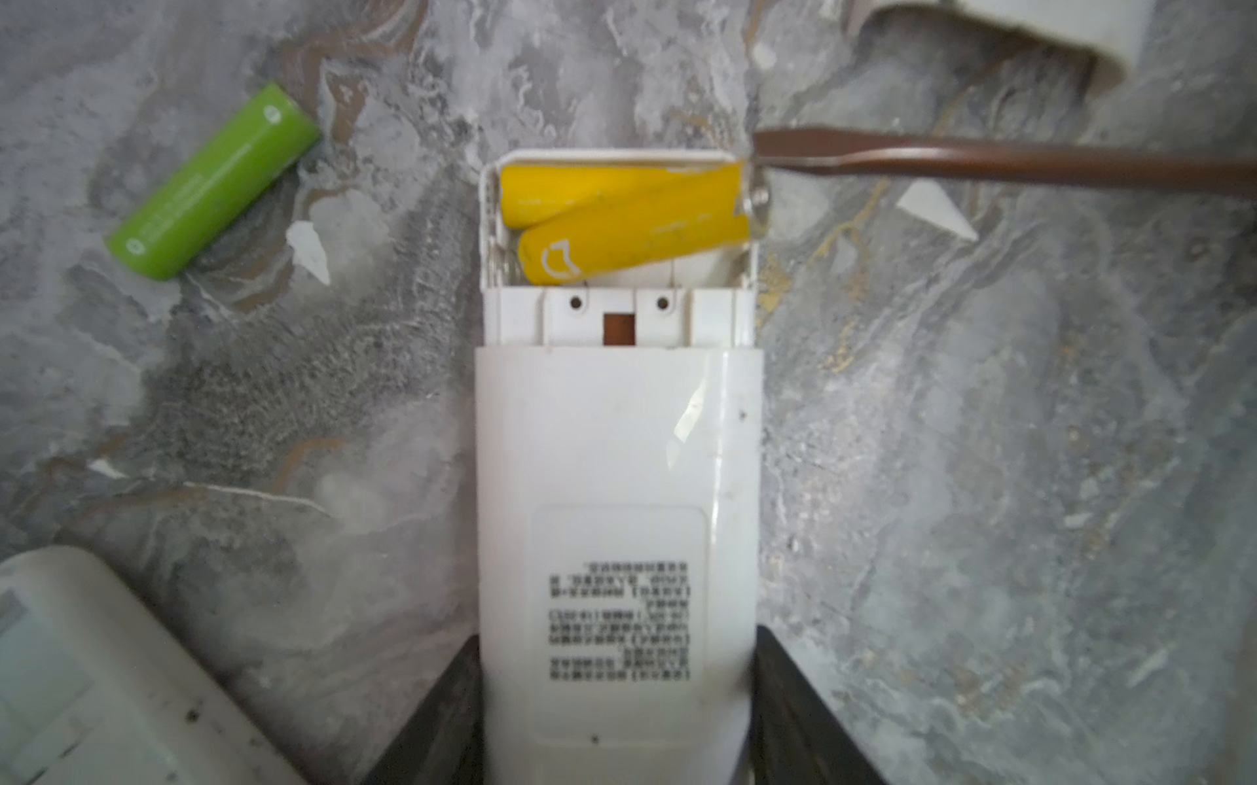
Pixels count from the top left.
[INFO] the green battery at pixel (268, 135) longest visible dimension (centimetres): 4.2
